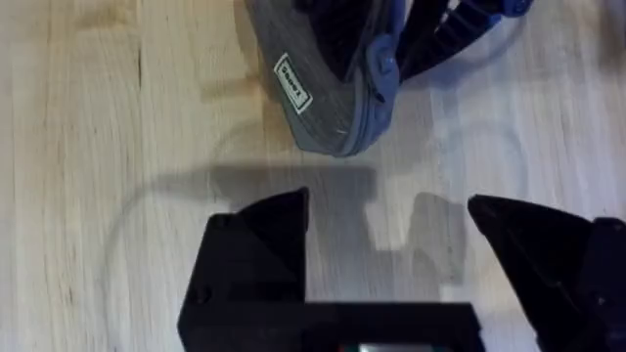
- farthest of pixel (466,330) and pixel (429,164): pixel (429,164)
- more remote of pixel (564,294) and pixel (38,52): pixel (38,52)
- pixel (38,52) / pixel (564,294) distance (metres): 0.36
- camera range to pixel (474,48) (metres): 0.30
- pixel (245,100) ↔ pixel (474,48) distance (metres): 0.20
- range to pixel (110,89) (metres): 0.27
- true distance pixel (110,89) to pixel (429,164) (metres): 0.26
